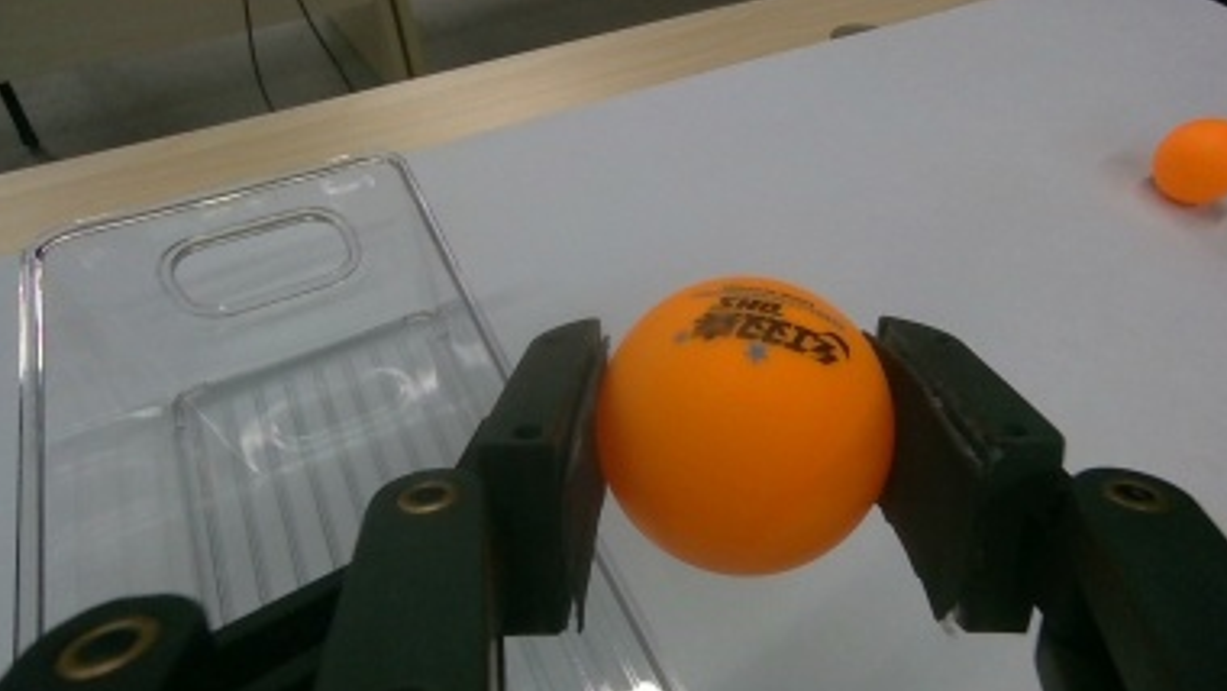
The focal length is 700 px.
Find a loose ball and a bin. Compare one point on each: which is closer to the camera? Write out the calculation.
Loose ball: pixel (1202, 159), depth ≈ 32.8 cm
Bin: pixel (247, 366), depth ≈ 25.4 cm
Compare the depths: 25.4 < 32.8
Closer: bin
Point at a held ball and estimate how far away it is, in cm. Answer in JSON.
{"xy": [741, 424], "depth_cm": 7.3}
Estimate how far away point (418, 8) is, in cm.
176.1
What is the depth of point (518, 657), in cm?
19.7
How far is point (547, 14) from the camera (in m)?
1.790
